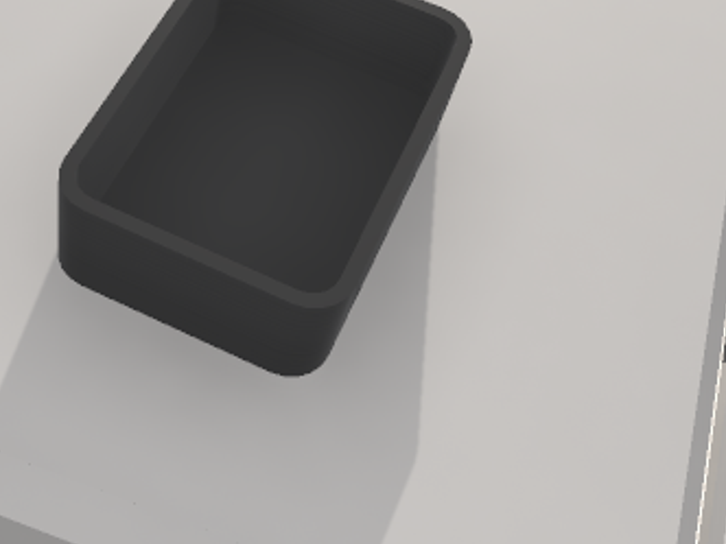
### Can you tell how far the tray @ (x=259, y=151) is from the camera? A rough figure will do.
Approximately 354 mm.

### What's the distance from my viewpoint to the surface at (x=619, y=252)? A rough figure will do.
About 365 mm.

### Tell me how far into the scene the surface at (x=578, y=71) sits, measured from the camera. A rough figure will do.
It's roughly 403 mm from the lens.

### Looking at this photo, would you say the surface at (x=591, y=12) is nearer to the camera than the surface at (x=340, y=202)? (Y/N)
N

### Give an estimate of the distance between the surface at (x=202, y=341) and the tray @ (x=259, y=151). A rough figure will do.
approx 65 mm

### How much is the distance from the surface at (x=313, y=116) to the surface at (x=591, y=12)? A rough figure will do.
approx 111 mm

